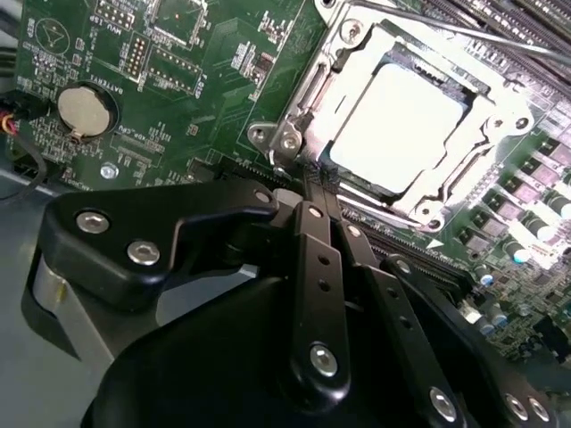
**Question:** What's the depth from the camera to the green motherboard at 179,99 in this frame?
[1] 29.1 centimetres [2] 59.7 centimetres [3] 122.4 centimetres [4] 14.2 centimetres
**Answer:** 4

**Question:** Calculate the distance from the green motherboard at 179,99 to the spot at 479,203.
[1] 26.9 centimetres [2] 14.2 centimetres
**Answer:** 2

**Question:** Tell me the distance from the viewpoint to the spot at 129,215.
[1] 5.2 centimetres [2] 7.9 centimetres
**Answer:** 2

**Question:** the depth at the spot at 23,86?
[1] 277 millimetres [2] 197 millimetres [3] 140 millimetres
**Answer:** 3

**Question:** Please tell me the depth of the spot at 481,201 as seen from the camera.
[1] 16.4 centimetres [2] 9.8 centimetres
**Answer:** 1

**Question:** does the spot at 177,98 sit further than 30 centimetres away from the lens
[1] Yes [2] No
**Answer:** 2

